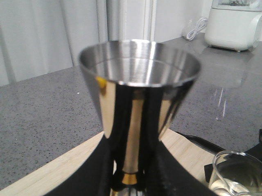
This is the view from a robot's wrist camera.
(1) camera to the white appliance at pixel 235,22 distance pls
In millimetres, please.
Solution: About 815 millimetres.
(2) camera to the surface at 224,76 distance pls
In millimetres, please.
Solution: About 600 millimetres.
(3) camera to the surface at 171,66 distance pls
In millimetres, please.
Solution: About 99 millimetres.
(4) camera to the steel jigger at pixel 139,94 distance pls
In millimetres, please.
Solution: About 58 millimetres.
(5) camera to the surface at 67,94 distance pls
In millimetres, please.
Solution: About 470 millimetres.
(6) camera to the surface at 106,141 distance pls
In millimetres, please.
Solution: About 87 millimetres.
